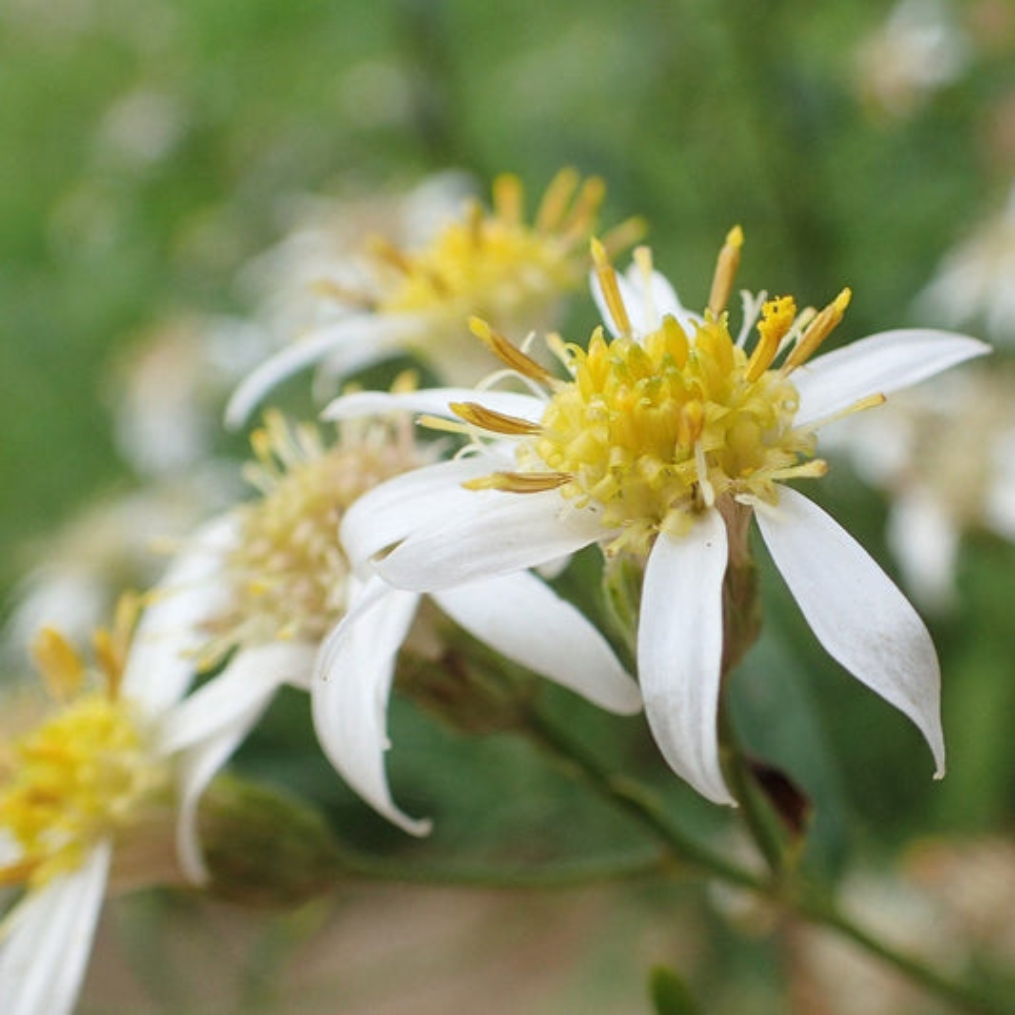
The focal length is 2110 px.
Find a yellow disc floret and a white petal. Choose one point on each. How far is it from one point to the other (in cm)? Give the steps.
Yellow disc floret: pixel (665, 412), depth ≈ 5.7 cm
White petal: pixel (855, 610), depth ≈ 5.2 cm
Gap across the image ≈ 0.7 cm
Depth gap = 5.7 − 5.2 = 0.5 cm
Straight-line distance = √(gap across the image² + depth gap²) = √(0.7² + 0.5²) = 0.9 cm
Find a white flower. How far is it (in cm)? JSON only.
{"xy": [669, 488], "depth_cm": 5.7}
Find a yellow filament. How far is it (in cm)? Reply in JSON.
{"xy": [518, 482], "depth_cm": 5.6}
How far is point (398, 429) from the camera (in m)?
0.069
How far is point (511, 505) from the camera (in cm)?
5.6
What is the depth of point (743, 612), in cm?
5.7
